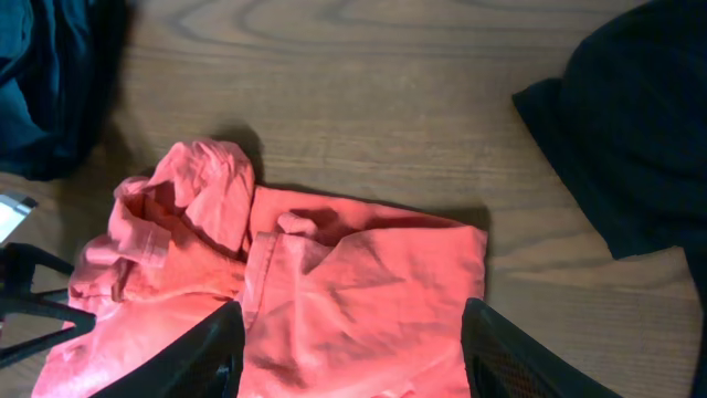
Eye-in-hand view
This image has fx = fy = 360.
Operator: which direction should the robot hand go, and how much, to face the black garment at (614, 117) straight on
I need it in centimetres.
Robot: 20.2 cm to the right; 1.4 cm up
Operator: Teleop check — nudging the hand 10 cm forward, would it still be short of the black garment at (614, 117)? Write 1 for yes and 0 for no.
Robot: 1
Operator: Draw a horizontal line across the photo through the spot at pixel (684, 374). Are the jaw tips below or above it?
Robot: above
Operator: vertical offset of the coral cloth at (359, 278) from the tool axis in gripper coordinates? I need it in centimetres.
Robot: 9.8 cm down
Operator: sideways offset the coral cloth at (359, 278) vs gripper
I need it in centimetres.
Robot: 0.6 cm to the right
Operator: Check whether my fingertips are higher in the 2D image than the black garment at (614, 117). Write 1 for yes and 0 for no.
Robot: 0
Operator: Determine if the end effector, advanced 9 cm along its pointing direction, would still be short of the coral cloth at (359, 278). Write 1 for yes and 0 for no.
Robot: 1
